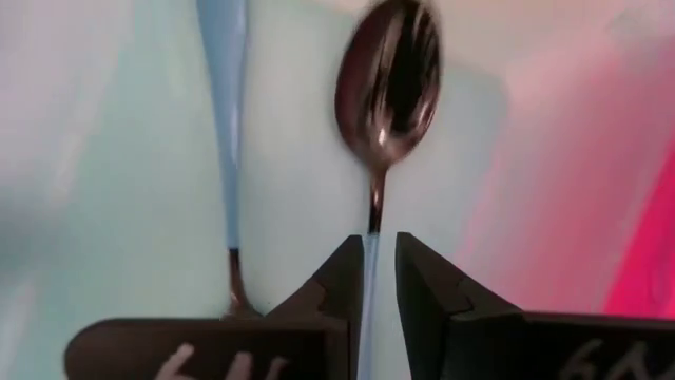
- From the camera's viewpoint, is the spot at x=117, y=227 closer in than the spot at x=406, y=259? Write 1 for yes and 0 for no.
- 0
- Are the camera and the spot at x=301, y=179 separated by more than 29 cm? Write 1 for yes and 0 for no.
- 0
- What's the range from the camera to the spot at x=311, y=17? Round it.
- 14 cm
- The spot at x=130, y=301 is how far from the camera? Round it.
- 14 cm
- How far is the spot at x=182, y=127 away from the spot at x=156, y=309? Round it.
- 8 cm
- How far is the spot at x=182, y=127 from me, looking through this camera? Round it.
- 14 cm
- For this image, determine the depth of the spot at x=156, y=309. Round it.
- 14 cm
